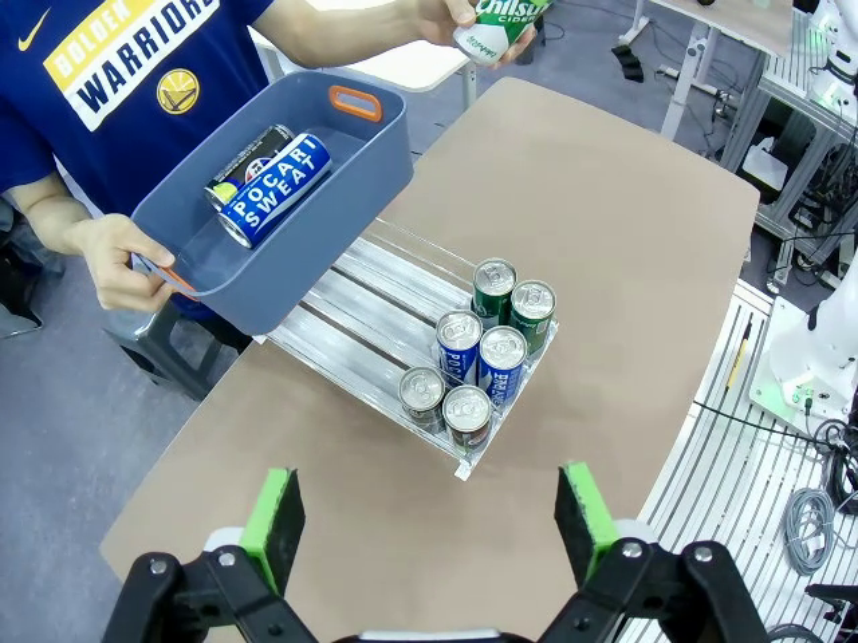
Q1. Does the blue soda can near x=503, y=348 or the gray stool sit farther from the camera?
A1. gray stool

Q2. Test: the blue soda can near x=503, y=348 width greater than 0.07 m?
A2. no

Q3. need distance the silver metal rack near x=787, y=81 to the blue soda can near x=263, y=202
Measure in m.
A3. 1.627

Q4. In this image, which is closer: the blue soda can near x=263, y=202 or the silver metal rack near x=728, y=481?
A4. blue soda can

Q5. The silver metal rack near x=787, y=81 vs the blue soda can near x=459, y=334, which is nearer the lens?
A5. blue soda can

